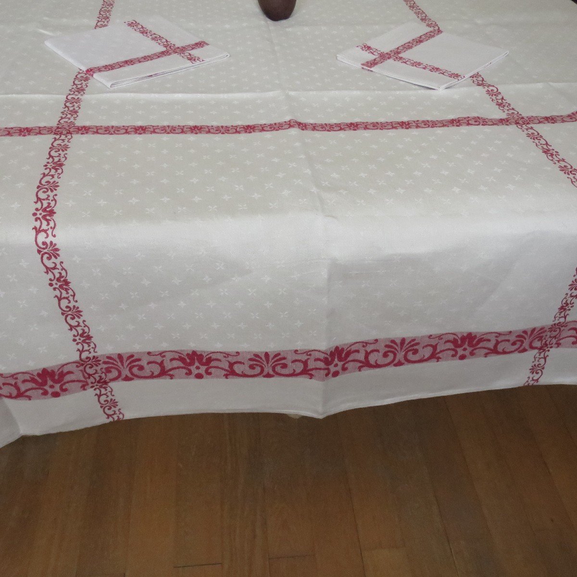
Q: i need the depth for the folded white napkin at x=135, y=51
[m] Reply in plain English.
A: Around 1.35 m.
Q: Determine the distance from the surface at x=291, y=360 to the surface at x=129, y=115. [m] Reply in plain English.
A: approx 0.42 m
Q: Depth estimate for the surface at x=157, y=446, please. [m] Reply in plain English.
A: Roughly 1.47 m.
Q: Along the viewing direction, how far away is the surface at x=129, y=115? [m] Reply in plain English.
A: It's about 1.23 m away.
